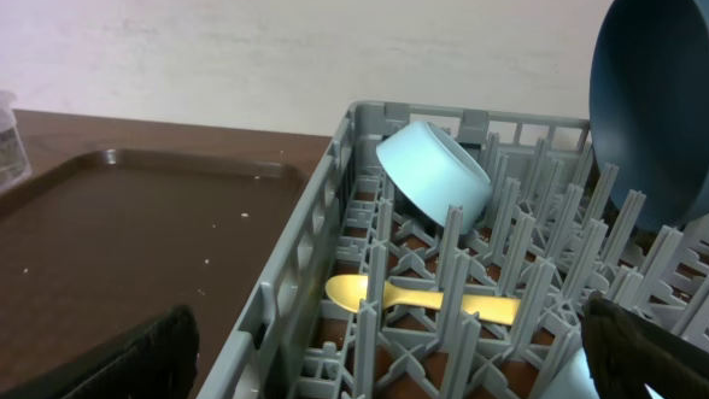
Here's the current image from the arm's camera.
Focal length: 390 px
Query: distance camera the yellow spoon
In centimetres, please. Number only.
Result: 30.1
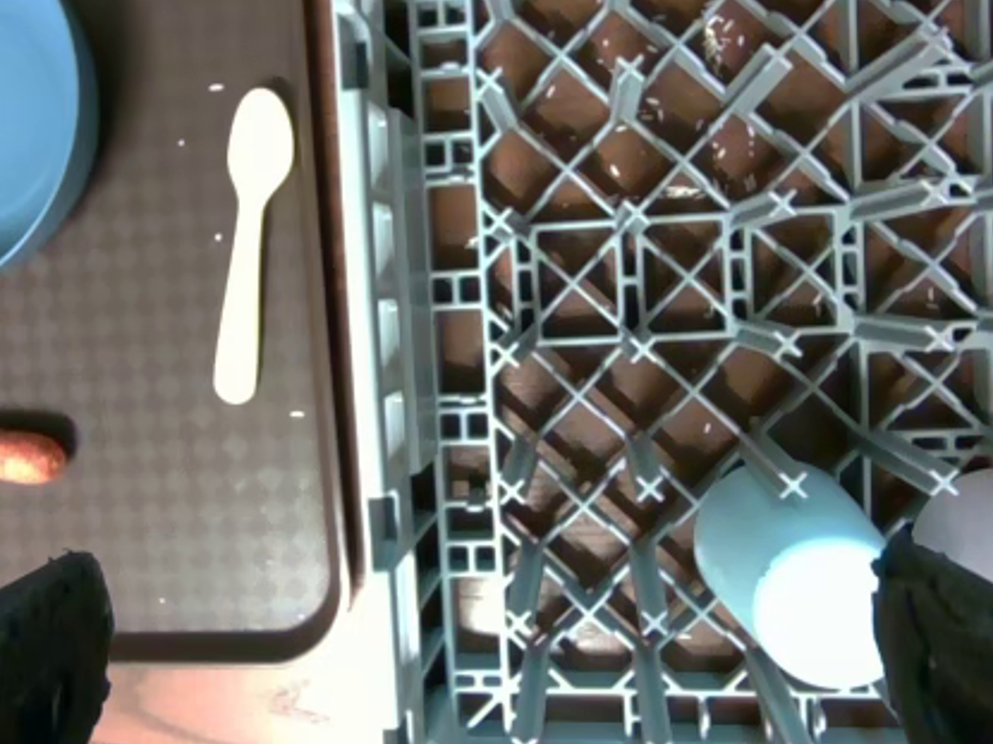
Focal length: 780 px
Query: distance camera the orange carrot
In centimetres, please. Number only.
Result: 41.1
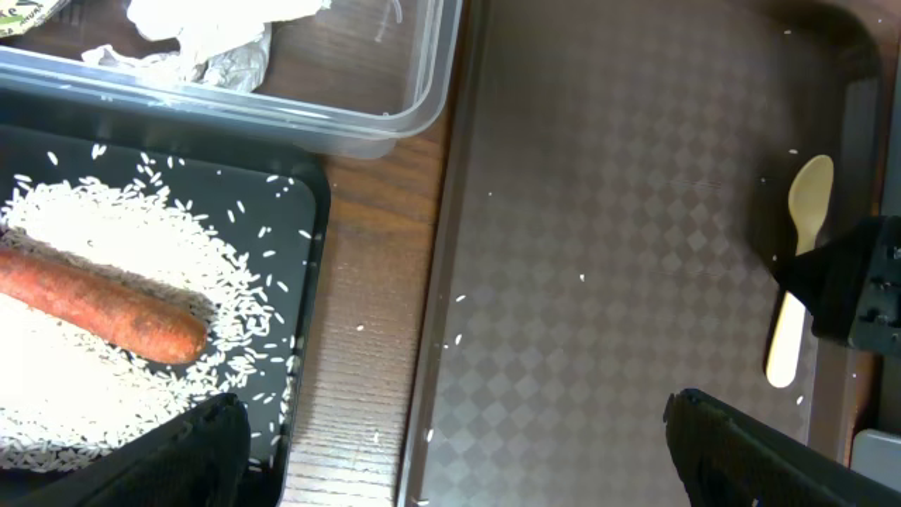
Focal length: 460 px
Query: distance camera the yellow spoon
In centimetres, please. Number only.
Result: 31.5
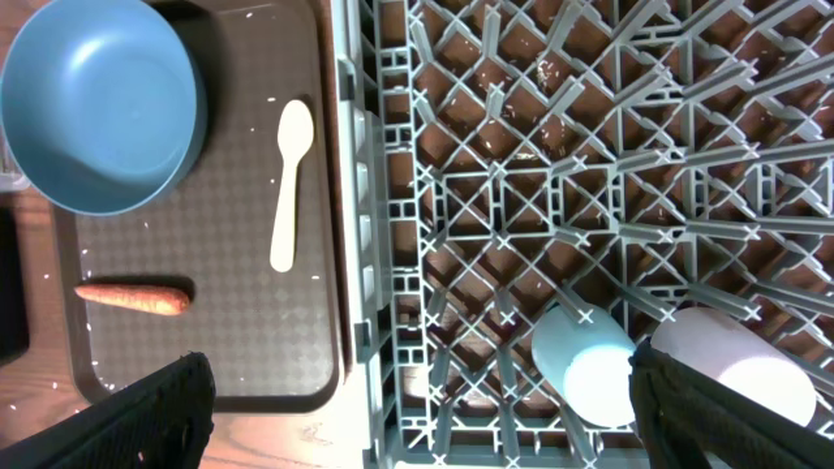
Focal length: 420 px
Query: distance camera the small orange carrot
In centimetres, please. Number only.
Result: 41.0
